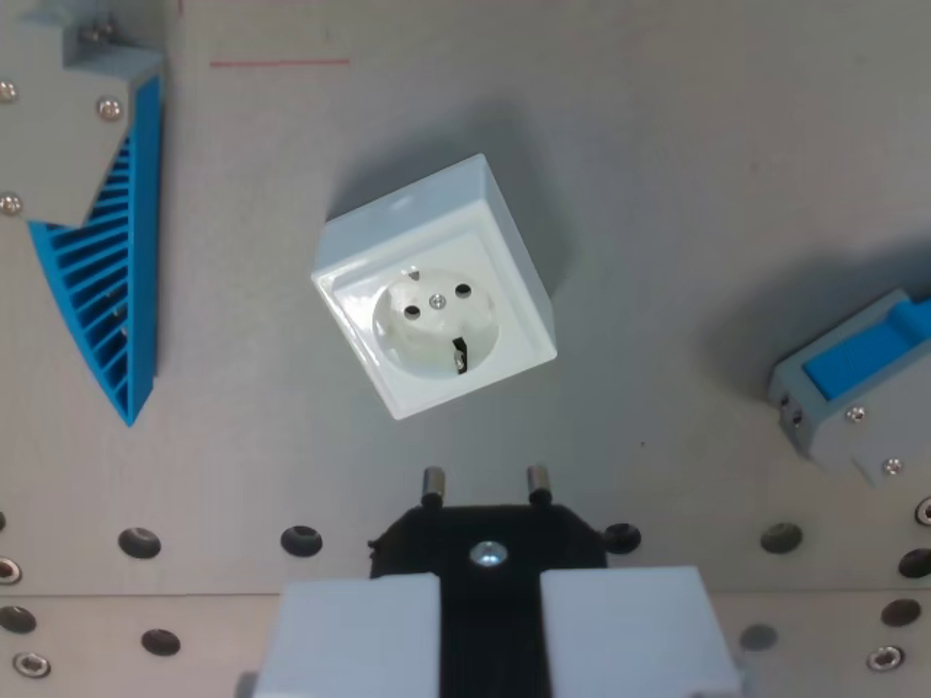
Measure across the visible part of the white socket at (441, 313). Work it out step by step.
Actual span ~ 7.3 cm
Opposite edges: (388, 196), (475, 388)
Apparent span = sqrt((475 - 388)**2 + (388 - 196)**2) = 211 px
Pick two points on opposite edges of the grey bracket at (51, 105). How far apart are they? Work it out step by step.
Actual span ~ 5.0 cm
Opposite edges: (11, 191), (83, 41)
Apparent span = sqrt((83 - 11)**2 + (191 - 41)**2) = 166 px
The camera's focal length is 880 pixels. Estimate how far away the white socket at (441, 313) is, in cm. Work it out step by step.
Distance = focal length * actual span / apparent span = 880 * 7.3 / 211 = 30.4 cm
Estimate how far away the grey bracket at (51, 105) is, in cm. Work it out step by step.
Distance = focal length * actual span / apparent span = 880 * 5.0 / 166 = 26.5 cm
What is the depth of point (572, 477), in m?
0.37
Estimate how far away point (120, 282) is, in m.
0.30
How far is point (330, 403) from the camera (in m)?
0.35
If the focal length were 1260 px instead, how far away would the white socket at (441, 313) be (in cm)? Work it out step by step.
Distance = focal length * actual span / apparent span = 1260 * 7.3 / 211 = 43.6 cm
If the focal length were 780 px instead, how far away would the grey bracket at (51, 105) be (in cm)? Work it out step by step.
Distance = focal length * actual span / apparent span = 780 * 5.0 / 166 = 23.5 cm
